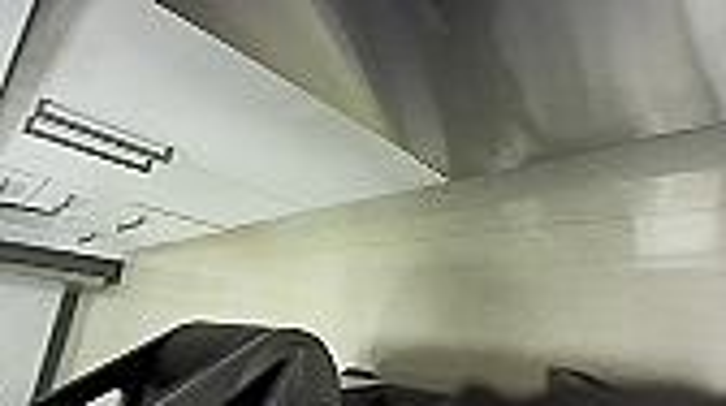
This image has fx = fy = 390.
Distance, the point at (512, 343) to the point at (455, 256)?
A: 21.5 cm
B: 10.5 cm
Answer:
A
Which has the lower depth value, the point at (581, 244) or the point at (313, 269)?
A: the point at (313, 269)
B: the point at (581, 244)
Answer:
B
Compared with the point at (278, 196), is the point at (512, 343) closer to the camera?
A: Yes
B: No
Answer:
A
